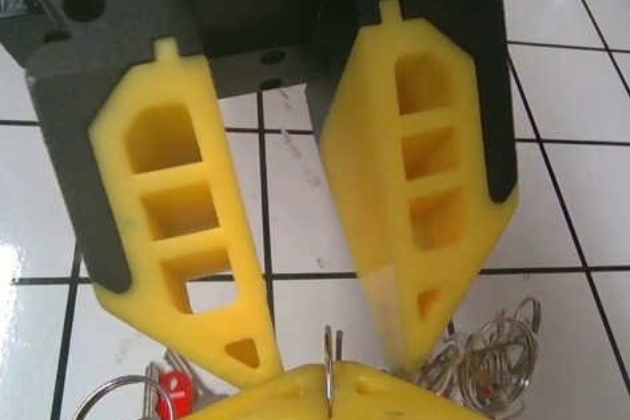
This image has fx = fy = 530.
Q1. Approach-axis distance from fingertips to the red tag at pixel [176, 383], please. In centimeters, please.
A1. 11.5

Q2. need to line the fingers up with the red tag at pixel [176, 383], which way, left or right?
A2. left

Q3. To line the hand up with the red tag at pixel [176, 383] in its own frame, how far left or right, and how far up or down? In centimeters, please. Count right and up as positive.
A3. -7.0, -11.6

